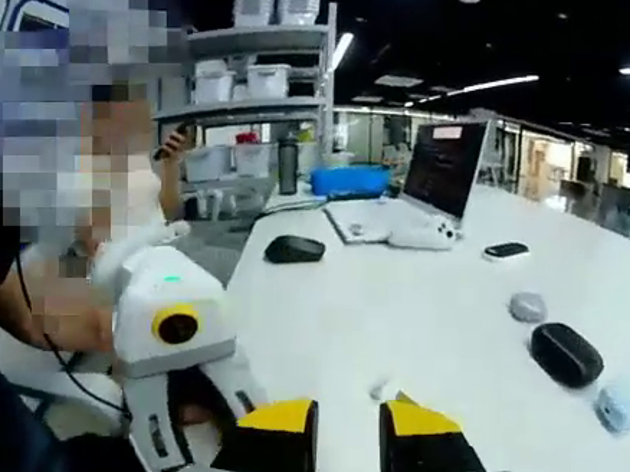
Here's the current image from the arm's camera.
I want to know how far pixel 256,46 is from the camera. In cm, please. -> 203.7 cm from the camera.
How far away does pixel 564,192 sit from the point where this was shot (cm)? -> Depth: 411.1 cm.
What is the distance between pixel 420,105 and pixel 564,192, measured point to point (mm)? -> Approximately 3375 mm.
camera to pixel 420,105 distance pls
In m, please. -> That's 5.669 m.
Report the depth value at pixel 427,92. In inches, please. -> Estimated at 211.0 in.
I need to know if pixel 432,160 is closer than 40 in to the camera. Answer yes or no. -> yes
